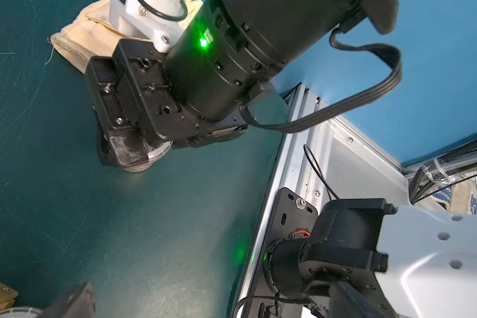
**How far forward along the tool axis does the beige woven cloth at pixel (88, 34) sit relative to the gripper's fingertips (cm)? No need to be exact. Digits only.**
27

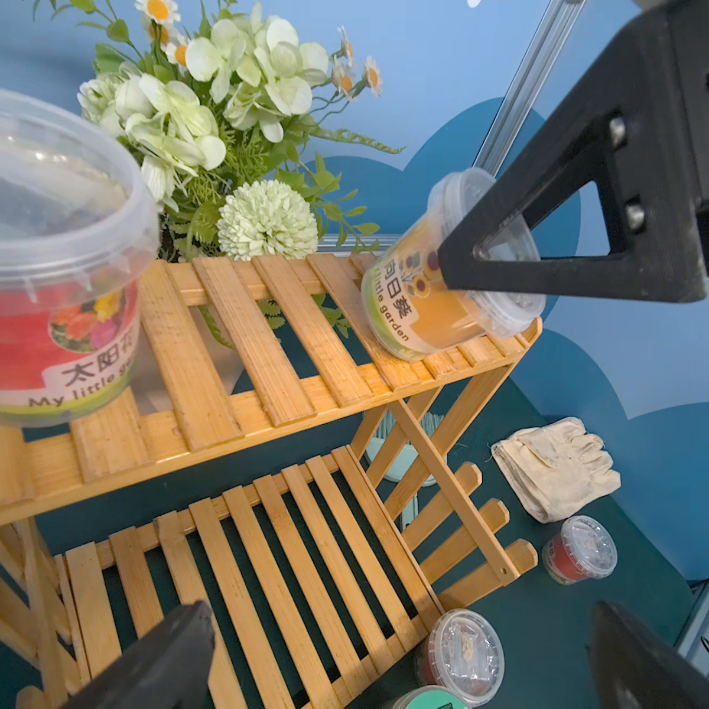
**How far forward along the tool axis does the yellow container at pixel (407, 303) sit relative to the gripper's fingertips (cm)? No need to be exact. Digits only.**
11

